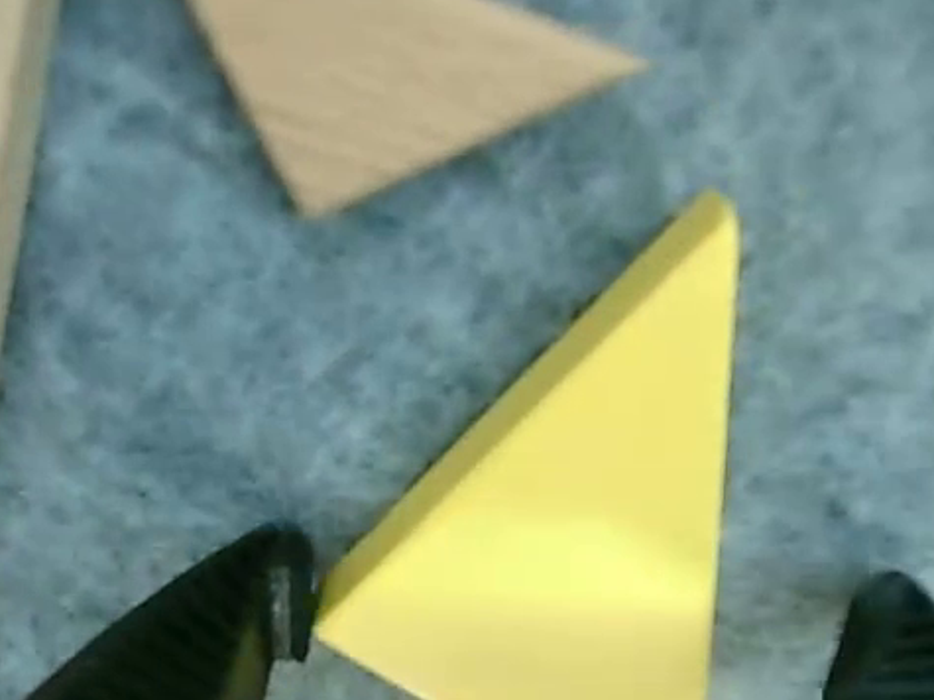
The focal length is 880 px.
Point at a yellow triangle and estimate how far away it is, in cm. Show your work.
Pixel: (535, 588)
Edges: (404, 498), (718, 519)
Size in pixels = sqrt((718 - 404)^2 + (519 - 498)^2) = 315 px
Real size: about 3.5 cm
Distance from the camera = focal length * real size / size in pixels = 880 * 3.5 / 315 = 9.8 cm
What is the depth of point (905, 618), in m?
0.092
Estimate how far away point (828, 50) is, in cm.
7.9
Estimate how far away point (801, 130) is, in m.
0.083
